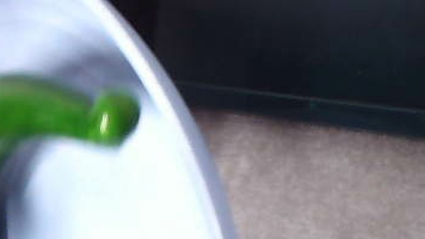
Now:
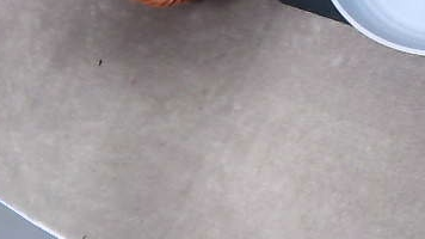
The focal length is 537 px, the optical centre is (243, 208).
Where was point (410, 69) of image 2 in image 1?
[325, 166]
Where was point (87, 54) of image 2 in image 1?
out of view
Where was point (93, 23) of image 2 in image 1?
out of view
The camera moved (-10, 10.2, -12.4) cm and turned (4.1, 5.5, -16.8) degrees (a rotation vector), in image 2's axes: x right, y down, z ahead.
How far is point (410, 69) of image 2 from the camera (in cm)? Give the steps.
Match in image 1: (325, 166)
Lens distortion: small
Corrected for the turn = (325, 166) rotated by (-4.1, -5.5, 16.8) degrees = (276, 222)
Shift in y = 222 - 69 = 153 px
Pixels from centre = 222 - 208 = 14 px
Depth = (focal length × move down - pixels from centre × move ahead) / shift = (537 × 10.2 - 14 × (-12.4)) / 153 = (5477.4 - (-173.6)) / 153 = 5651 / 153 = 36.9 cm
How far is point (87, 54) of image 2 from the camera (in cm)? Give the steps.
Match in image 1: out of view, so can't triangulate
Estimated depth ≈ 49.2 cm
